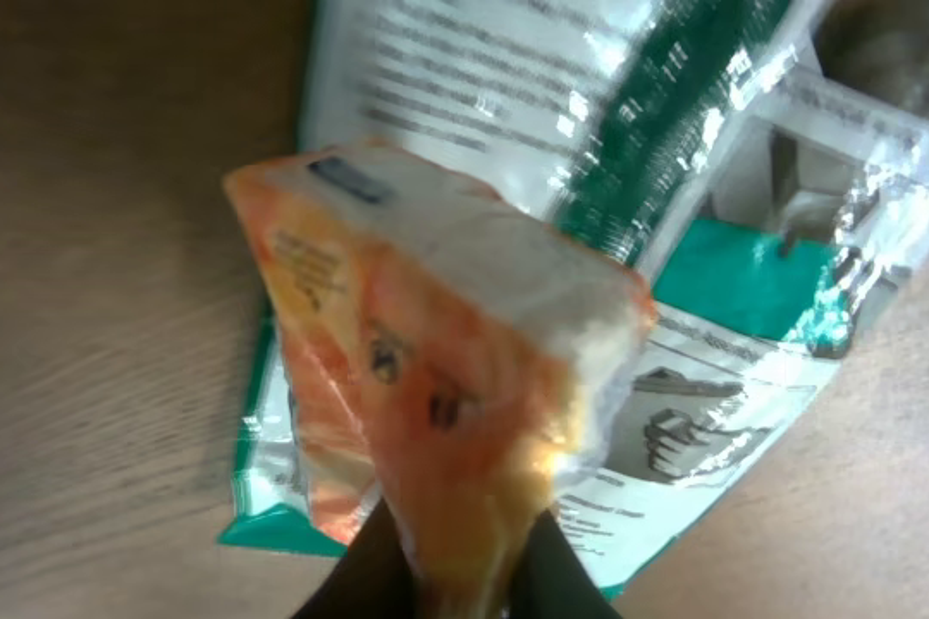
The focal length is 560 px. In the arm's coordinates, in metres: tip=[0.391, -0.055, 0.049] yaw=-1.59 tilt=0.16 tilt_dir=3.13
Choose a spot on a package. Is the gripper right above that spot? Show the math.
Package: pixel (780, 220)
Where the gripper would land: (453, 322)
Offset right in the image ≈ 0.060 m
Offset up in the image ≈ 0.038 m
Image right, in the arm's axes = (cos(yaw), sin(yaw)) = (cos(-1.59), sin(-1.59)) = (-0.019, -1.000)
Image up, in the arm's axes = (-sin(yaw), cos(yaw)) = (1.000, -0.019)
Move = offset right × image right + offset up × image up = 0.060 × (-0.019, -1.000) + 0.038 × (1.000, -0.019) = (0.037, -0.061) m
Goal = tip + move = (0.391, -0.055) + (0.037, -0.061) = (0.428, -0.116) m
Distance to move = √(0.037² + (-0.061)²) = 0.071 m
Lined up (within 0.02 m)? 0.071 ≥ 0.02, so no
